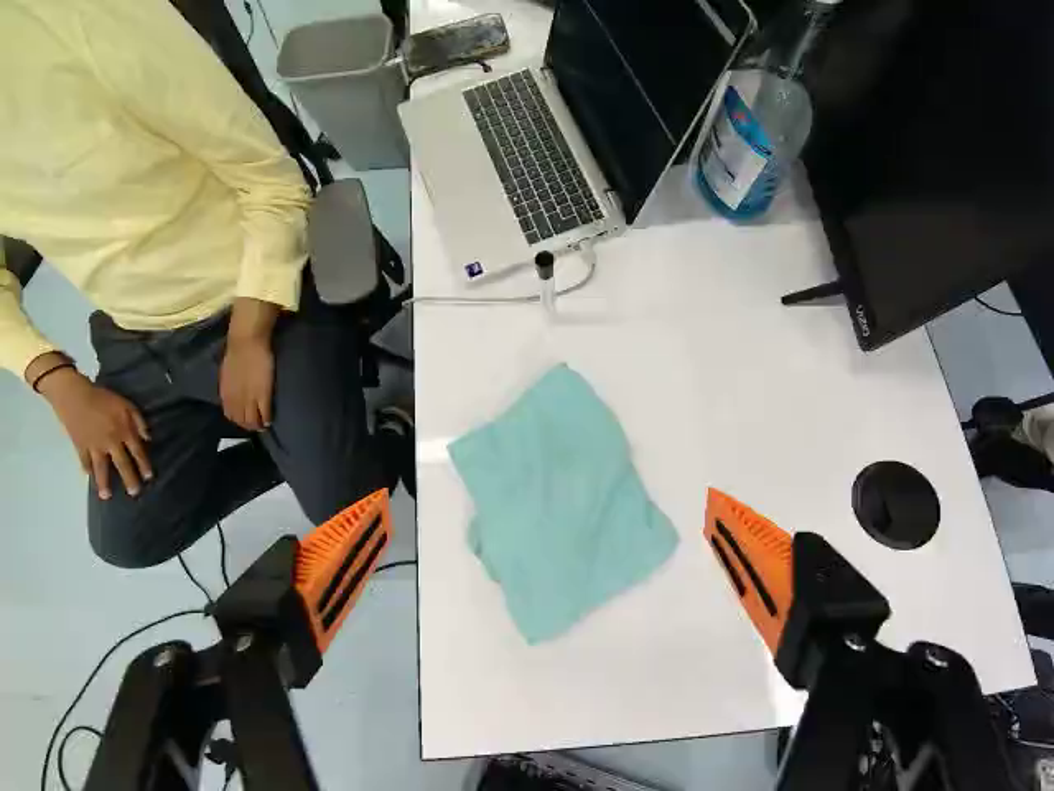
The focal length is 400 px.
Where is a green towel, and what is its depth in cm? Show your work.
Position in the image: (568, 503)
Edge pixels: (502, 413), (610, 598)
Size in the image = sqrt((610 - 502)^2 + (598 - 413)^2) = 214 px
Actual size: about 22.2 cm
Distance from the camera = focal length * actual size / size in the image = 400 * 22.2 / 214 = 41.5 cm
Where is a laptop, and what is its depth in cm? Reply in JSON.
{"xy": [494, 182], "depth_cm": 51.7}
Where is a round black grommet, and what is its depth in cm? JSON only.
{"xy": [896, 505], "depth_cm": 40.2}
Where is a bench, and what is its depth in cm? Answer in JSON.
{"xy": [494, 709], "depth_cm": 38.1}
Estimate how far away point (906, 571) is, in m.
0.39
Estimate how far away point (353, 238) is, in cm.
60.6
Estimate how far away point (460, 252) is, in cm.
49.6
